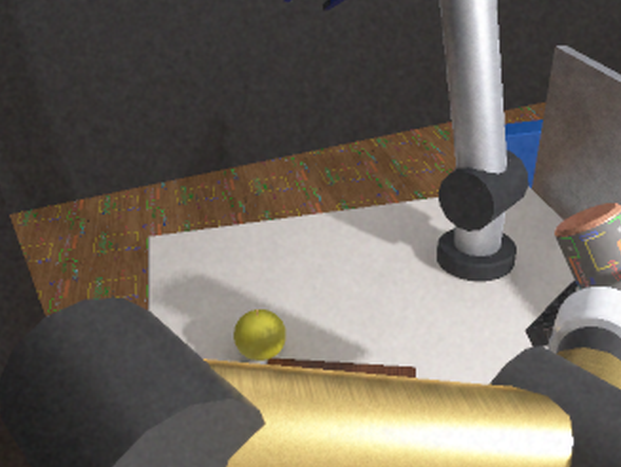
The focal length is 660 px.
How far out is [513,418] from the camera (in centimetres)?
34.3

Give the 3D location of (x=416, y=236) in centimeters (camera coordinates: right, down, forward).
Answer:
(19.7, 0.8, 122.0)

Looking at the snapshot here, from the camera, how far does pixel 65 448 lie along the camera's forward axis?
0.874 ft

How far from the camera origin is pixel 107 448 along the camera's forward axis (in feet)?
0.83

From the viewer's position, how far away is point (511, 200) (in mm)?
1045

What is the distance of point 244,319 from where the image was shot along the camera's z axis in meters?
0.92

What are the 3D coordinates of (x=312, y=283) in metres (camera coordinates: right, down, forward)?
(0.004, 0.086, 1.105)

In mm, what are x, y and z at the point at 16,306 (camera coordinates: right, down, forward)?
(-506, 128, 1141)

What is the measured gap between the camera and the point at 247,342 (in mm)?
904

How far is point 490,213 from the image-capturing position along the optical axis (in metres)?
1.01

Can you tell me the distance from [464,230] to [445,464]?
79.1cm

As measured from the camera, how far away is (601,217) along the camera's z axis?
0.61m

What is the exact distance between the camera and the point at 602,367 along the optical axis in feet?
1.35
